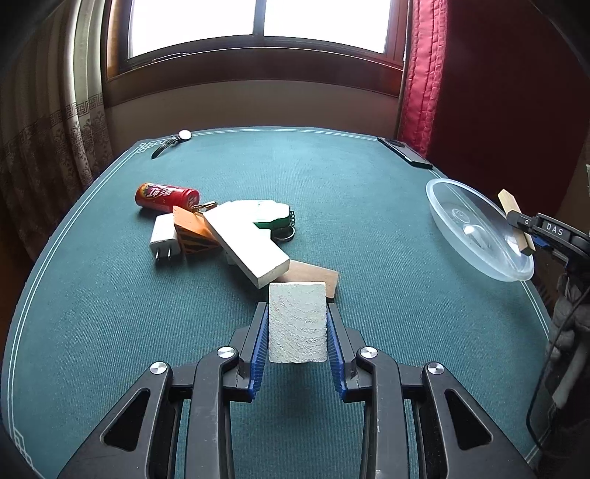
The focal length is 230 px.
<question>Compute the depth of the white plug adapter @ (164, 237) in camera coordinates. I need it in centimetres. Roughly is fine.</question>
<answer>I'd estimate 18 centimetres.</answer>
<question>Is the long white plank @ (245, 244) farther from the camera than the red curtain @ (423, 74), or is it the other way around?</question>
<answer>The red curtain is more distant.</answer>
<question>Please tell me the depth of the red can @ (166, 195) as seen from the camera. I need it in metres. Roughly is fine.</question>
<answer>It's 0.23 metres away.</answer>
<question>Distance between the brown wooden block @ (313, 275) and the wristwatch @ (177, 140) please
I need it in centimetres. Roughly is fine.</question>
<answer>Close to 45 centimetres.</answer>
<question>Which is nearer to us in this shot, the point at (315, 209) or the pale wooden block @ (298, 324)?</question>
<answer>The pale wooden block @ (298, 324) is the nearer one.</answer>
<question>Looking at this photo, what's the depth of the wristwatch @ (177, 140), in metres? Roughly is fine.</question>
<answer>The depth is 0.41 metres.</answer>
